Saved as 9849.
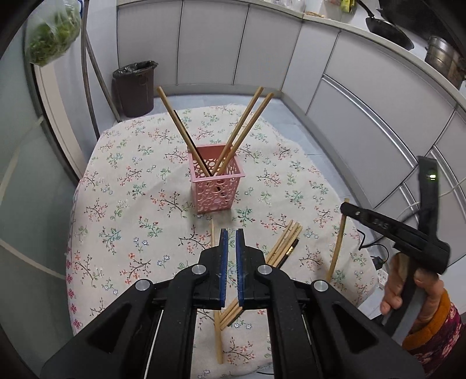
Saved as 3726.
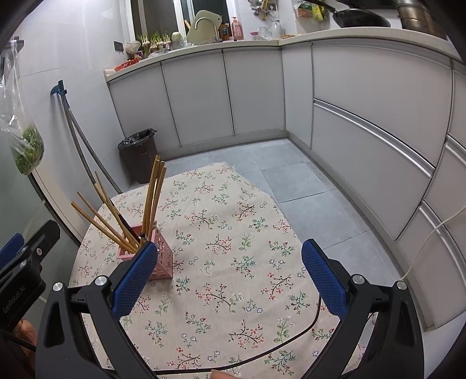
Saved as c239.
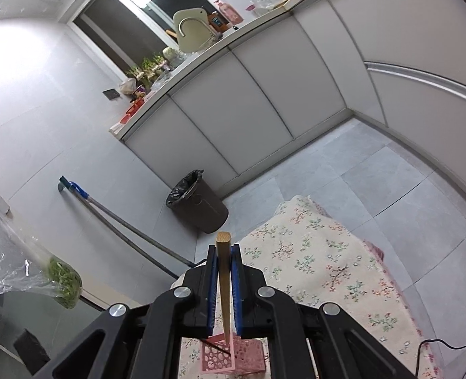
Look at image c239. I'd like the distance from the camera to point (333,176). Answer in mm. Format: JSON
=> {"estimate_mm": 902}
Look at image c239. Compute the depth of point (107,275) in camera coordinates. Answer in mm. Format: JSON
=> {"estimate_mm": 617}
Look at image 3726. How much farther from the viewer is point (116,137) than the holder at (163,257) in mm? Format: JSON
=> {"estimate_mm": 694}
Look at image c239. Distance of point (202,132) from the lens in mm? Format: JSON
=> {"estimate_mm": 1129}
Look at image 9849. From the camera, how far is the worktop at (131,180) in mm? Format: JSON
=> {"estimate_mm": 339}
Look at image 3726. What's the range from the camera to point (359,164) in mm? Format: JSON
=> {"estimate_mm": 606}
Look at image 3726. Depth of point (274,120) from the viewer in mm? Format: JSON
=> {"estimate_mm": 1246}
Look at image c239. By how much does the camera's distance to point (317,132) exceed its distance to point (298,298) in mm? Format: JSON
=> {"estimate_mm": 801}
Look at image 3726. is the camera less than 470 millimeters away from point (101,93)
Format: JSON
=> {"estimate": false}
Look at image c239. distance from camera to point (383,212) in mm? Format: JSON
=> {"estimate_mm": 611}
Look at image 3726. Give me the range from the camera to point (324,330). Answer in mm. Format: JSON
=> {"estimate_mm": 197}
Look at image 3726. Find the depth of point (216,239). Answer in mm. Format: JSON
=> {"estimate_mm": 391}
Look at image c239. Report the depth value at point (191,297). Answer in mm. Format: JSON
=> {"estimate_mm": 76}
